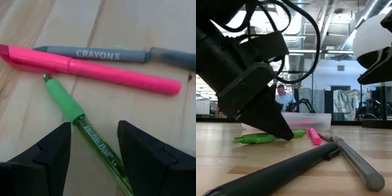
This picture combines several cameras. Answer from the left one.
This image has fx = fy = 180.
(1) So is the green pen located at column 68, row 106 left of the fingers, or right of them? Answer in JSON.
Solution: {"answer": "left"}
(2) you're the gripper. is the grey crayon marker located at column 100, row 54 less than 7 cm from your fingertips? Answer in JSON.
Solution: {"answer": true}
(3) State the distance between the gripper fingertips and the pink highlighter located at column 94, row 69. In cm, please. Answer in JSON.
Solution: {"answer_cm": 3.9}
